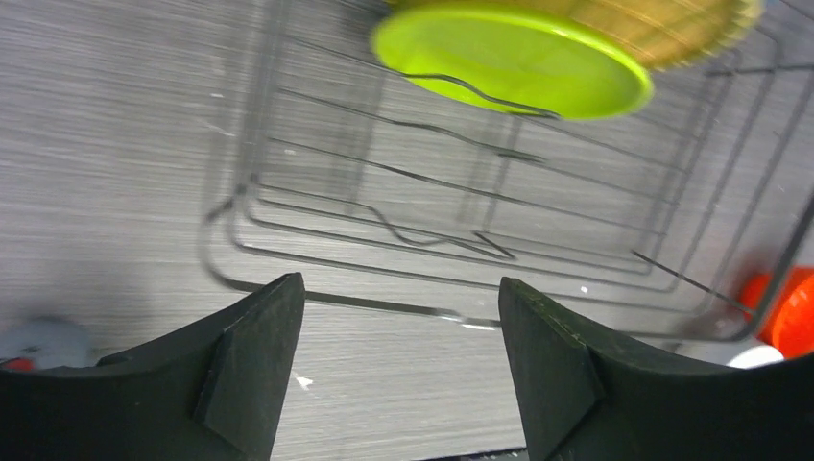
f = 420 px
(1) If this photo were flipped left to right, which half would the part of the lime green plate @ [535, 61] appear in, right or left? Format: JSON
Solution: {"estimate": "left"}
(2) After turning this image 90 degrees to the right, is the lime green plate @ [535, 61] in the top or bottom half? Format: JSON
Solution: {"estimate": "bottom"}
